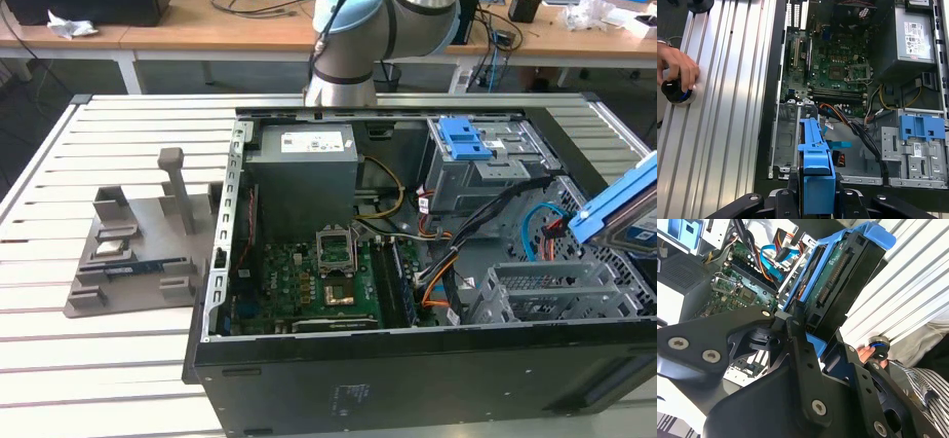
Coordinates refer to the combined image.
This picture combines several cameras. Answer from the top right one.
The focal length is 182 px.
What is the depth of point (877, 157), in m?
0.354
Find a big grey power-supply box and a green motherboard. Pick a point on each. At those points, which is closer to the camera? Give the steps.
Big grey power-supply box: at (912, 41), depth ≈ 38.0 cm
Green motherboard: at (835, 69), depth ≈ 51.0 cm
Depths: 38.0 < 51.0
Closer: big grey power-supply box
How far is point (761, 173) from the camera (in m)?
0.291
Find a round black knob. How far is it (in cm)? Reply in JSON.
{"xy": [675, 91], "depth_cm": 44.1}
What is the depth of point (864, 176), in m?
0.420
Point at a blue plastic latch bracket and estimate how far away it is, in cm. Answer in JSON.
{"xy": [921, 129], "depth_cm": 32.8}
